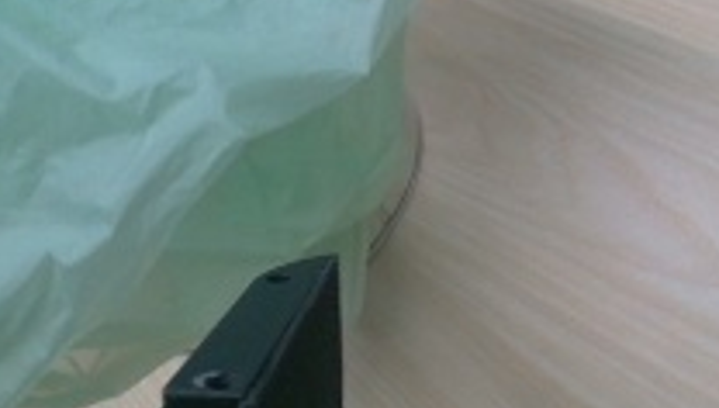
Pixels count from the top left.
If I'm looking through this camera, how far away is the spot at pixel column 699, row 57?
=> 0.240 meters.
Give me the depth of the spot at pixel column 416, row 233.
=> 0.251 meters.
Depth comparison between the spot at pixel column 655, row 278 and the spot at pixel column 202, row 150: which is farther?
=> The spot at pixel column 655, row 278.
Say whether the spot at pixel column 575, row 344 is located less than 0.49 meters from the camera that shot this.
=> Yes.
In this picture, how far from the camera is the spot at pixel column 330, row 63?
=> 0.111 meters.
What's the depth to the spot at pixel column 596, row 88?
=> 0.253 meters.
